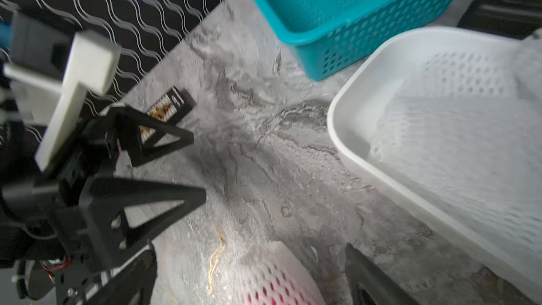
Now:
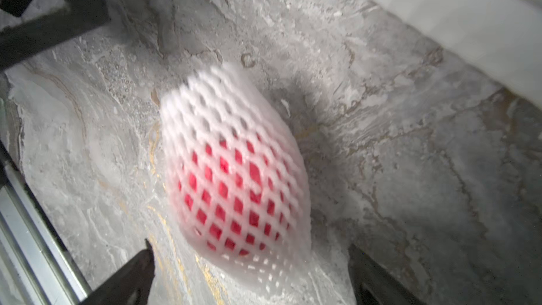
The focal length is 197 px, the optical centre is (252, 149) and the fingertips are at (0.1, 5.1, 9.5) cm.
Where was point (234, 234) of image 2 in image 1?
out of view
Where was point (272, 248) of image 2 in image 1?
out of view
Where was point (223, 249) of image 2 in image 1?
out of view
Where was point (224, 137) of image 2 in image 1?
[275, 301]
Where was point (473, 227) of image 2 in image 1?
out of view
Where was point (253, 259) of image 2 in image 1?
out of view
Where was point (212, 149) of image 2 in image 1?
out of view
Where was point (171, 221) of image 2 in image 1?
out of view
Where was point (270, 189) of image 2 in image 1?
out of view
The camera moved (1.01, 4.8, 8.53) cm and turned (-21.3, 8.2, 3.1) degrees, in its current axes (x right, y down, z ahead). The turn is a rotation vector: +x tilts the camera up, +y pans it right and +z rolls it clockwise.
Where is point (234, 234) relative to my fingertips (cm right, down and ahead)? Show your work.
Same point in image 1: out of view, so can't triangulate
Depth by eye ≈ 9.5 cm
Right of the camera ≈ -0.9 cm
Down from the camera ≈ 3.8 cm
From the fingertips = (right, down, depth) - fingertips = (-0.9, 3.8, 9.5) - (0.1, 5.1, 9.5) = (-1.0, -1.3, 0.0) cm
Between the fingers? maybe
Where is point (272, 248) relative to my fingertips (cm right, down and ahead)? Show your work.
Same point in image 1: out of view, so can't triangulate
Depth by eye ≈ 10.1 cm
Right of the camera ≈ 1.0 cm
Down from the camera ≈ 4.7 cm
From the fingertips = (right, down, depth) - fingertips = (1.0, 4.7, 10.1) - (0.1, 5.1, 9.5) = (0.9, -0.4, 0.6) cm
Between the fingers? maybe
